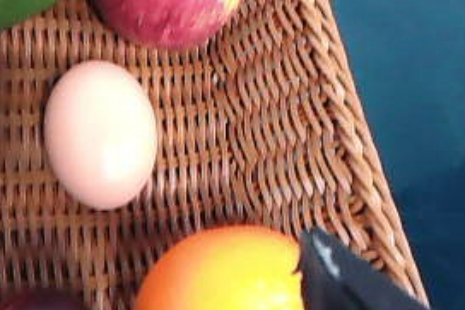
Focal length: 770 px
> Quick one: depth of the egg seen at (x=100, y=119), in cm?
Relative to the camera, the egg seen at (x=100, y=119) sits at a depth of 29.2cm.
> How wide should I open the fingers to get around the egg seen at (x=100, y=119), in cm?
The true width of the egg seen at (x=100, y=119) is 4.3cm.
